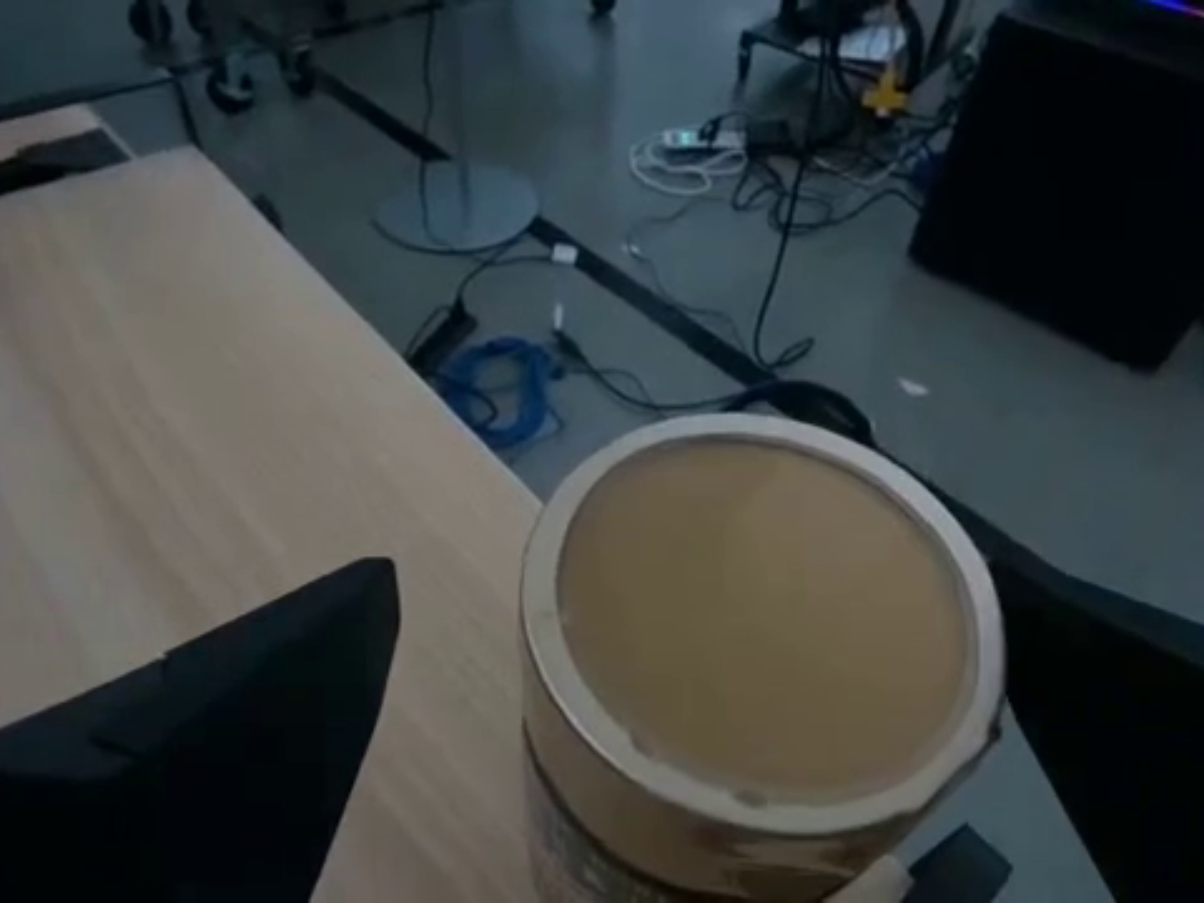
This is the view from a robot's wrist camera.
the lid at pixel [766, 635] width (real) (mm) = 55
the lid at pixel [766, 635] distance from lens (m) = 0.097
